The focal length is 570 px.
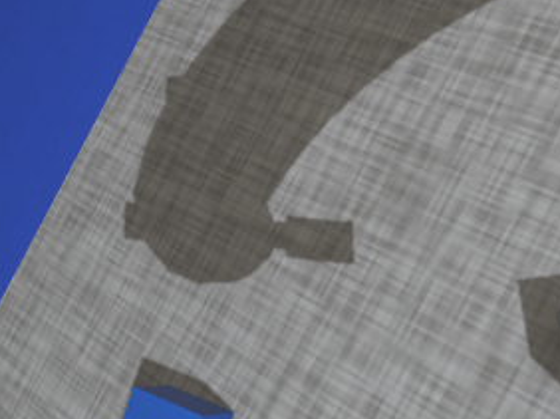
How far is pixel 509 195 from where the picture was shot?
344mm

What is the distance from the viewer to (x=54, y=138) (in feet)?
5.627

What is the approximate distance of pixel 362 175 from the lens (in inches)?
15.00

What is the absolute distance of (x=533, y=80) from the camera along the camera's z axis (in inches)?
14.10

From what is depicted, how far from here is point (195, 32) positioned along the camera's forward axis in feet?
1.518

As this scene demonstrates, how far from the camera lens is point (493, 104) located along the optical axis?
1.191 ft

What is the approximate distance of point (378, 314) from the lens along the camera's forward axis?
0.352 m

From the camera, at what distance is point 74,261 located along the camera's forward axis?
447mm

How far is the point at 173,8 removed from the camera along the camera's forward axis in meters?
0.477
